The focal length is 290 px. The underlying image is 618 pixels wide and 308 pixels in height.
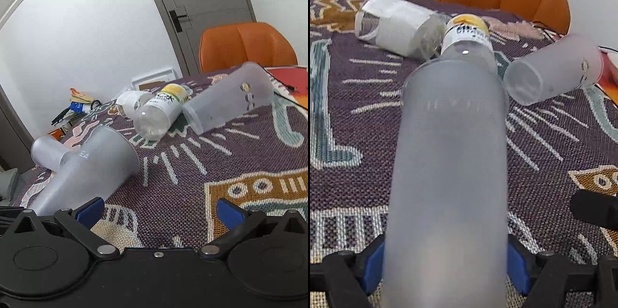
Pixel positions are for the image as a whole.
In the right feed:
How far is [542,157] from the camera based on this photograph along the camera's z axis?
28.1 centimetres

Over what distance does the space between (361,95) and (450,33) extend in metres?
0.126

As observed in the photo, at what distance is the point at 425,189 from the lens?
0.120 m

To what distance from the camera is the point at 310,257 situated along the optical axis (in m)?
0.151

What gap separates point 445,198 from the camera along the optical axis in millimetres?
115

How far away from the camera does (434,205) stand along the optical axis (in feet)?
0.375

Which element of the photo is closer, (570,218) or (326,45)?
(570,218)

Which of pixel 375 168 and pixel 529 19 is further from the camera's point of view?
pixel 529 19

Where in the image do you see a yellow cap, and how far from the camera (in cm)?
(466, 38), 28.4 cm

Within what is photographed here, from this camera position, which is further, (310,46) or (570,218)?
(310,46)

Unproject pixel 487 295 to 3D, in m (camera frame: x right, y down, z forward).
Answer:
(0.009, 0.053, 0.098)

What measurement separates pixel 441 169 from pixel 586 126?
28.9 cm

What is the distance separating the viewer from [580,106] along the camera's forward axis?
387mm

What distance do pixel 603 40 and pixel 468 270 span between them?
120.9 cm

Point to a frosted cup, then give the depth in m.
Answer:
[451, 161], 0.127 m

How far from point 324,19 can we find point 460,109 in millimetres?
358

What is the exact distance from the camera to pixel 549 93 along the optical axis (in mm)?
331

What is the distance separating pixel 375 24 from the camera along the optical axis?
31.4 cm

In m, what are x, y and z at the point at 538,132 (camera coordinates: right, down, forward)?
(0.081, -0.024, 0.306)
